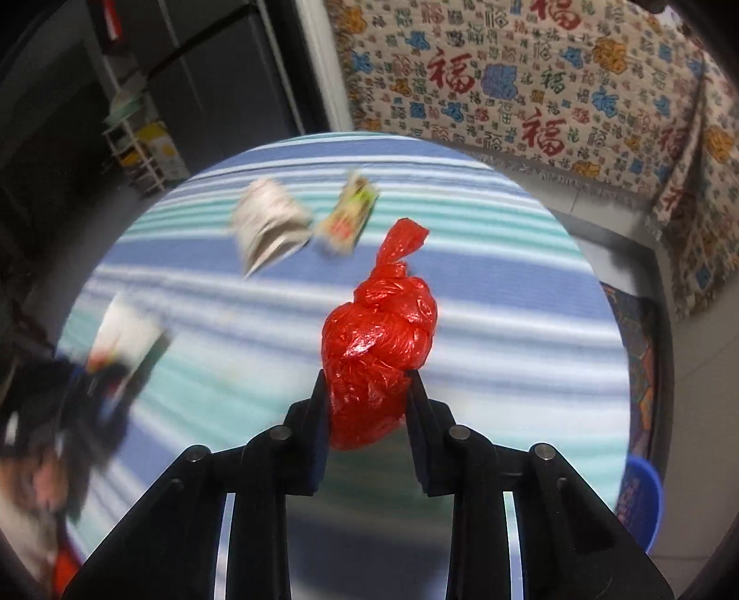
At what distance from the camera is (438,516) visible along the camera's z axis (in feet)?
0.380

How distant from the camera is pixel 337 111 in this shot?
0.699 m

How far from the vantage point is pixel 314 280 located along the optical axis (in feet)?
0.706

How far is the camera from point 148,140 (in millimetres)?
1131

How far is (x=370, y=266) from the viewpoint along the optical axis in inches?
8.50

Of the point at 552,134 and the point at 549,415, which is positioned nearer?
the point at 549,415

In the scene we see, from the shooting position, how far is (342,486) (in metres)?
0.132

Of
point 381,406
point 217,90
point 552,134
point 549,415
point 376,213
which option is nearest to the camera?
point 381,406

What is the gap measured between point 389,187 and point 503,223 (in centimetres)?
11.7

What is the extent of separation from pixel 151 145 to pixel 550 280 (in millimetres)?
1994

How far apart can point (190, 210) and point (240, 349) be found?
254 millimetres

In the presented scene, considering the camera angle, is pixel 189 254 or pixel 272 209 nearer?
pixel 272 209

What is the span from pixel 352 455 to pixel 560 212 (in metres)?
0.902

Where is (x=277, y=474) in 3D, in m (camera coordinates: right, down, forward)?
(-0.023, 0.044, 0.059)

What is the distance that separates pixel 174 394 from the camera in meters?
0.173

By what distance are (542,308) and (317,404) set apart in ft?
0.547

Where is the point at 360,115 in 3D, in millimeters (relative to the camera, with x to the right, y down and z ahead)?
(-24, -549, 721)

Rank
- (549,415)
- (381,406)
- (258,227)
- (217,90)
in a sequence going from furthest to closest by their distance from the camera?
(217,90), (258,227), (549,415), (381,406)

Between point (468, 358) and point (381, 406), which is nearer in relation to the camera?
point (381, 406)

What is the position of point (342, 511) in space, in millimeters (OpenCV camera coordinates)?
(-14, 114, 123)

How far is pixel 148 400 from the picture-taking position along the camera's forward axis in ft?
0.562

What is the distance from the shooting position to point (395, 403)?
0.100m

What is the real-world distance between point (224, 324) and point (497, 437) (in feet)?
0.678
